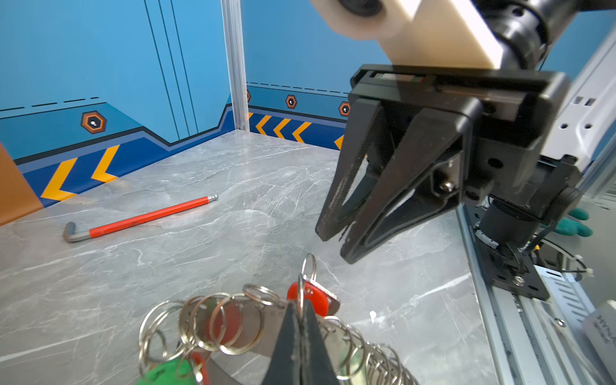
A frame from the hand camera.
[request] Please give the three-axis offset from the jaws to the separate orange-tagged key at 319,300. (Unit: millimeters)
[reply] 10mm right, 2mm up and 5mm forward
